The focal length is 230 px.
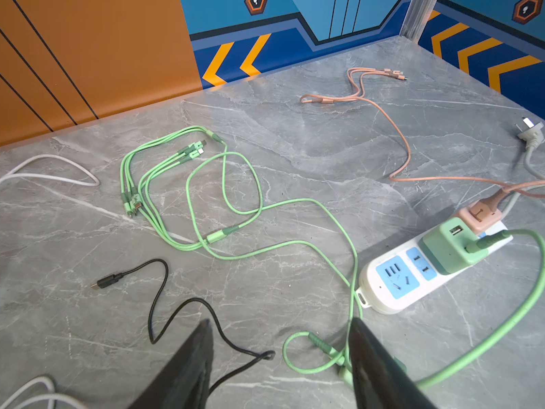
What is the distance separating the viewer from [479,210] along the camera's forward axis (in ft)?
0.69

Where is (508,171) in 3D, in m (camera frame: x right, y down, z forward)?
(0.376, -0.049, 0.345)

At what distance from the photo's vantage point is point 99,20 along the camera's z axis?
35.0 cm

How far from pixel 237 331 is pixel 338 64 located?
53.4cm

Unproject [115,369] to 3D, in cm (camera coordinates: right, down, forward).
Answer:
(-14.7, 14.5, 22.5)

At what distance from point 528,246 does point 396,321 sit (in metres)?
0.21

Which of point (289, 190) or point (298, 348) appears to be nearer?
point (298, 348)

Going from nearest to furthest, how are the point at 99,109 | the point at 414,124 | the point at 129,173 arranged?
the point at 129,173, the point at 414,124, the point at 99,109

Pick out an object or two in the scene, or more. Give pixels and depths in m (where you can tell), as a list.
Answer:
- pale pink plug (481, 217): 0.211 m
- mint green plug (448, 247): 0.212 m
- white power strip (398, 279): 0.234 m
- black cable (158, 295)

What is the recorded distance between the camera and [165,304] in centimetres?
25.4

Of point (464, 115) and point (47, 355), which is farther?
point (464, 115)

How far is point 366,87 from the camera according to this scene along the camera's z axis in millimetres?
462

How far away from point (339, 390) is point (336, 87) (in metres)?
0.47

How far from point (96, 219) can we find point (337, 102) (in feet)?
1.40

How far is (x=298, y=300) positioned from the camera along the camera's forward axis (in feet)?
0.83

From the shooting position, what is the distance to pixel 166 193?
0.33 metres

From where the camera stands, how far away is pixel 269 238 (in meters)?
0.29

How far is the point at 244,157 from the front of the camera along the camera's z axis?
1.182ft
